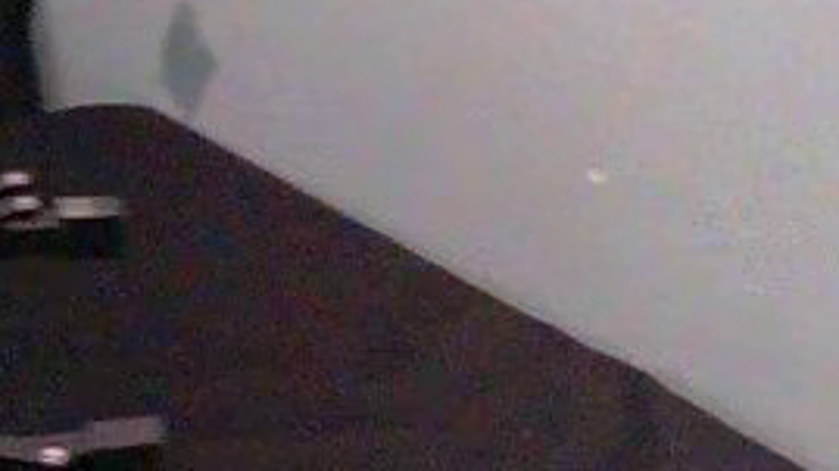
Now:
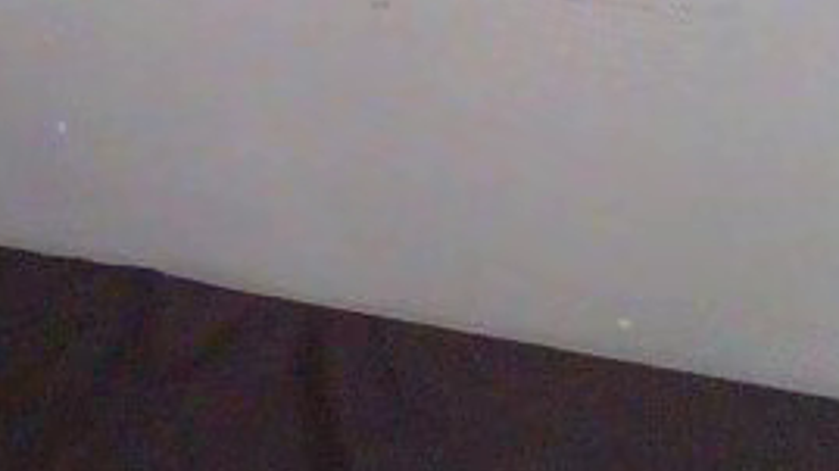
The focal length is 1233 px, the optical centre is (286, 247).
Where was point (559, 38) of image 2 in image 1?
out of view
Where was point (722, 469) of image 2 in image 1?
out of view
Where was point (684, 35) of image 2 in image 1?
out of view
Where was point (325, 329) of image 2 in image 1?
out of view
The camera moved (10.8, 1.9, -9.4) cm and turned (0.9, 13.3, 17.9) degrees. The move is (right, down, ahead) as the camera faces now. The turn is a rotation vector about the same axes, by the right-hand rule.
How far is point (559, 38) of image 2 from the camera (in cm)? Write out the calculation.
In image 1: out of view, so can't triangulate
Estimated depth ≈ 42.7 cm
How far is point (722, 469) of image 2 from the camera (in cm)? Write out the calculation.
In image 1: out of view, so can't triangulate
Estimated depth ≈ 40.6 cm
